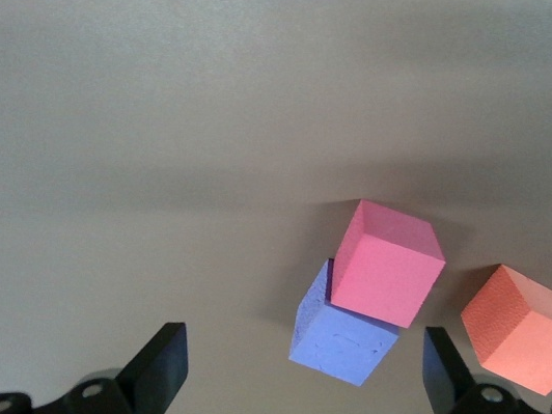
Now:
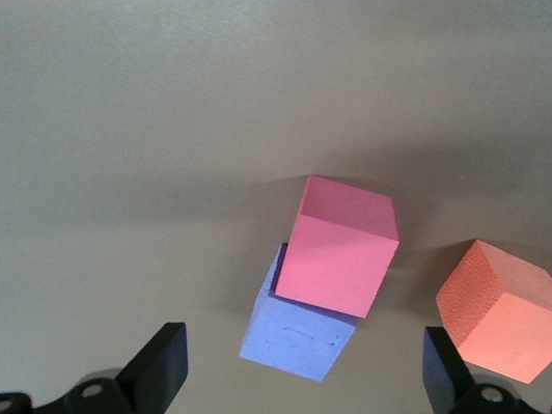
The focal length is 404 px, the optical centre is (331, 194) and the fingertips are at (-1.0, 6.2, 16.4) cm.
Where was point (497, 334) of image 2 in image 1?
[521, 349]
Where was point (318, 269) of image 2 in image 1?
[370, 282]
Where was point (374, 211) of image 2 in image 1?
[419, 233]
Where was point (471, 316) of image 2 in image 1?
[499, 332]
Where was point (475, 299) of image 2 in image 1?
[502, 316]
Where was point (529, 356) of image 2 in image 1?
[548, 370]
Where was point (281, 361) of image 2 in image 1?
[327, 365]
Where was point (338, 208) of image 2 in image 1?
[391, 229]
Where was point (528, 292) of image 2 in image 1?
[549, 312]
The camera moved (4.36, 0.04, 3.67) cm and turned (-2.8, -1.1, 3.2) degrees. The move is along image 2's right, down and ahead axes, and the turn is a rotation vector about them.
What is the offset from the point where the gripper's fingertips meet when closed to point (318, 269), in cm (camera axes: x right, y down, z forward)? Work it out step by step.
In image 1: (370, 282)
Lens distortion: small
Corrected for the turn = (370, 282) rotated by (2.8, 1.1, -3.2) degrees = (382, 259)
Shift in x = 382 − 318 = 64 px
Pixels from centre = 382 − 331 = 51 px
Depth = (focal length × move right − pixels from centre × move ahead) / shift = (404 × 4.36 − 51 × 3.67) / 64 = (1761.44 − 187.17) / 64 = 1574.27 / 64 = 24.6 cm
Right of the camera = (x − centre x) × depth / focal length = (318 − 331) × 24.6 / 404 = -0.8 cm
Down from the camera = (y − centre y) × depth / focal length = (269 − 194) × 24.6 / 404 = 4.6 cm
Offset = (right, down, depth) − fingertips = (-0.8, 4.6, 24.6) − (-1.0, 6.2, 16.4) = (0.2, -1.6, 8.2) cm
Is that point where the fingertips would close? no
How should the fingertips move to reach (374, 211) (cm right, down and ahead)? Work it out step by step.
In image 1: (419, 233)
Lens distortion: small
Corrected for the turn = (419, 233) rotated by (2.8, 1.1, -3.2) degrees = (428, 208)
Shift in x = 428 − 374 = 54 px
Pixels from centre = 428 − 331 = 97 px
Depth = (focal length × move right − pixels from centre × move ahead) / shift = (404 × 4.36 − 97 × 3.67) / 54 = (1761.44 − 355.99) / 54 = 1405.45 / 54 = 26.0 cm
Right of the camera = (x − centre x) × depth / focal length = (374 − 331) × 26.0 / 404 = 2.8 cm
Down from the camera = (y − centre y) × depth / focal length = (211 − 194) × 26.0 / 404 = 1.1 cm
Offset = (right, down, depth) − fingertips = (2.8, 1.1, 26.0) − (-1.0, 6.2, 16.4) = (3.8, -5.1, 9.6) cm
Is that point where the fingertips would close? no
